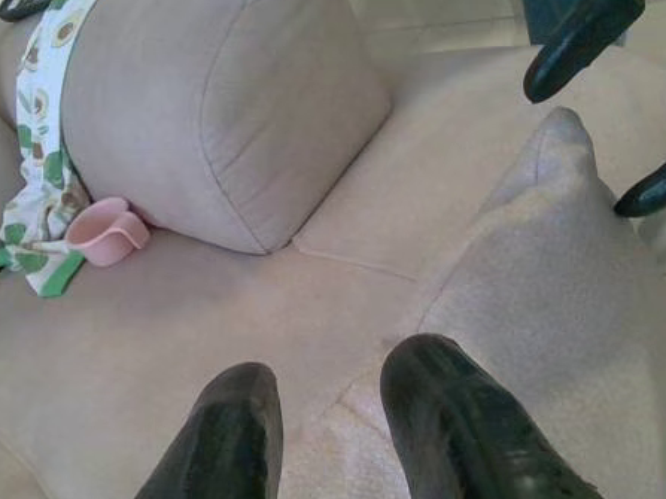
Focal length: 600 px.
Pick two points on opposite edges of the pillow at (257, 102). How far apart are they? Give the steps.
Actual size: about 33.3 cm
Edges: (63, 102), (388, 102)
Apparent size = 388 - 63 = 325 px
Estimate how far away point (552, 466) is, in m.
0.064
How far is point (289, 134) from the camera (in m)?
0.479
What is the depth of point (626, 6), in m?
0.232
